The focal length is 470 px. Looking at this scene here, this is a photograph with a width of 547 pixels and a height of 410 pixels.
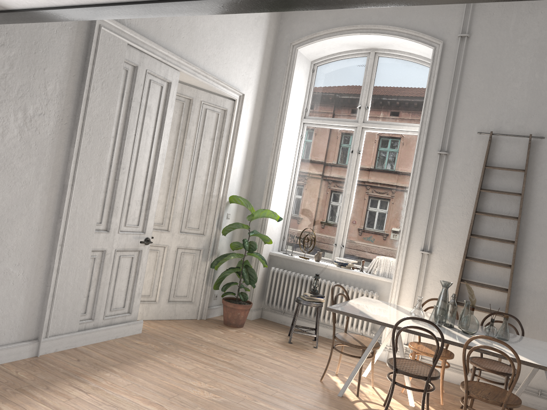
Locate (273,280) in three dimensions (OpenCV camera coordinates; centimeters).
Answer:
(0, 96, 644)

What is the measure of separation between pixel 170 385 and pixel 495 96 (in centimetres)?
447

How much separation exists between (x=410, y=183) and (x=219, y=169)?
2332mm

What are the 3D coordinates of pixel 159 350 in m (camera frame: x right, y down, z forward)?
(-1.11, 1.38, 4.62)

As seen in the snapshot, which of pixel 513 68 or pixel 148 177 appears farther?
pixel 513 68

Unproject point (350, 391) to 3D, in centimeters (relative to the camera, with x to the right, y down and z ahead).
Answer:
(72, 170, 443)

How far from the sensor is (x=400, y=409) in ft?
13.7

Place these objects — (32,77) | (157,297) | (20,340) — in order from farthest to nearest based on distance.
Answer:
1. (157,297)
2. (20,340)
3. (32,77)

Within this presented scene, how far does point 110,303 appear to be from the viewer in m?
4.69

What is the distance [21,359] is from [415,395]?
11.7 feet

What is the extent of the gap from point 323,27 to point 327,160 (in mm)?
1768

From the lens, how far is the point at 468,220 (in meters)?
5.28

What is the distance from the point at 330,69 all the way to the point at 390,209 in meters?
2.18

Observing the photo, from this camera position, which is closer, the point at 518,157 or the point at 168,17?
the point at 168,17

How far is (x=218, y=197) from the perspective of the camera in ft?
19.6

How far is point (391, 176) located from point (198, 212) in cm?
255

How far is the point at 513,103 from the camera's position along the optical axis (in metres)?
5.15

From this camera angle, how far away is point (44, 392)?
3.36 m

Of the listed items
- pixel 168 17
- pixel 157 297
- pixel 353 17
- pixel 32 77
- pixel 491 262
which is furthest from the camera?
pixel 353 17

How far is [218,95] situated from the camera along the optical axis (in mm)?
5838

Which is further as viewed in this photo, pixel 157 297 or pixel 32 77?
pixel 157 297

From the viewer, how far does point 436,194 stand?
17.9 ft

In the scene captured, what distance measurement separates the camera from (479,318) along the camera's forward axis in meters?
5.15
